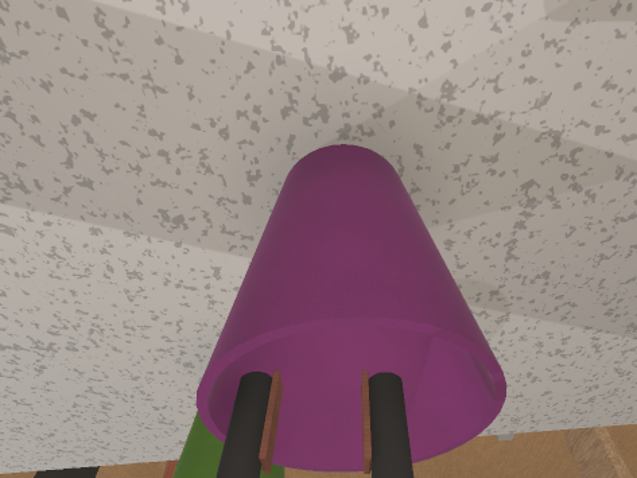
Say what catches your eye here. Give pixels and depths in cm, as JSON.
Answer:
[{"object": "cup", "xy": [344, 278], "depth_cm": 9.2}]

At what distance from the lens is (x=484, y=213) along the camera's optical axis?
195 mm

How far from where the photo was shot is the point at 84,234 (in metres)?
0.21

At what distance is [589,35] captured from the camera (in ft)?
0.48

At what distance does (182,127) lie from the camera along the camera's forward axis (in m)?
0.17

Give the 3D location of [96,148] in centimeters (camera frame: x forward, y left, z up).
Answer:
(18.1, 9.6, 3.8)

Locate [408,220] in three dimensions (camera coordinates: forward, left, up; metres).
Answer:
(0.127, -0.030, 0.006)

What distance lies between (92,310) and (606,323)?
337 mm

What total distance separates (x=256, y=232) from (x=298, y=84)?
3.07 inches

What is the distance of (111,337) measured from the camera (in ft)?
0.86

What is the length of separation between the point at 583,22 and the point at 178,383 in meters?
0.32

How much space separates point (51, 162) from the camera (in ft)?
0.61

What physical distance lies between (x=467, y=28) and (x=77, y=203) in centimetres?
19.0

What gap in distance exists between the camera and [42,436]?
356 millimetres

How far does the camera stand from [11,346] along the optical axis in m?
0.27
